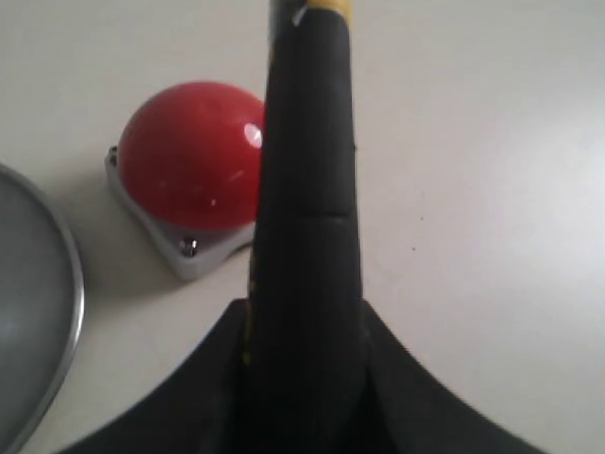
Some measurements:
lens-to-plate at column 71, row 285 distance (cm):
24.3
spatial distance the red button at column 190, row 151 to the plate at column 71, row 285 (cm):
8.9
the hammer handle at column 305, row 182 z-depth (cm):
8.5
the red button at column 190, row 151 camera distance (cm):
21.9
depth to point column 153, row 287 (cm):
26.9
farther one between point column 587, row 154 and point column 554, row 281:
point column 587, row 154
